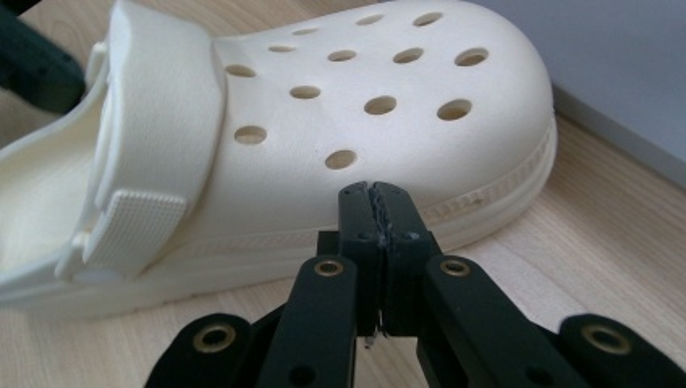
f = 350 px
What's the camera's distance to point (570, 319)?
~5.8 centimetres
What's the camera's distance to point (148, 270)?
~13.5 centimetres
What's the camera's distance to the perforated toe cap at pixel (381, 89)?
~12.2 centimetres
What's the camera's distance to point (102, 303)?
~15.8 centimetres
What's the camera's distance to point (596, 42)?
~16.1 centimetres
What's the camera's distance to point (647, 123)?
~14.1 centimetres
